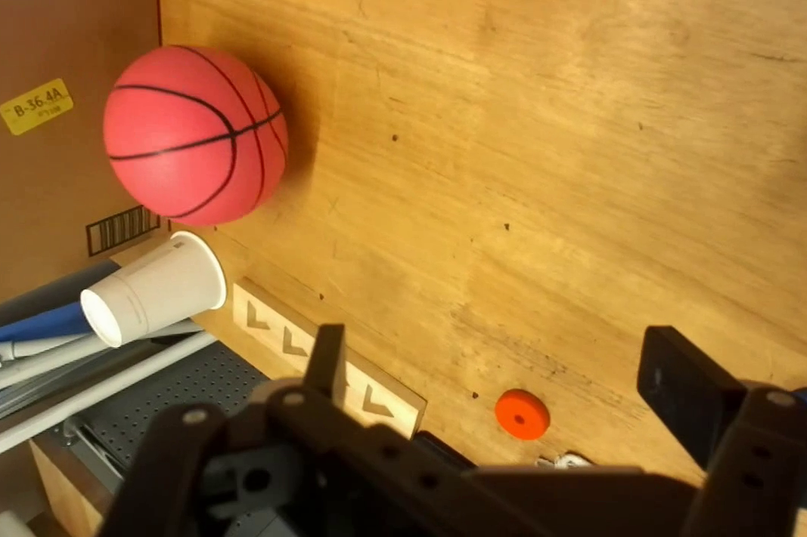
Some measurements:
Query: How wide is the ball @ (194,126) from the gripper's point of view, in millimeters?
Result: 111 millimetres
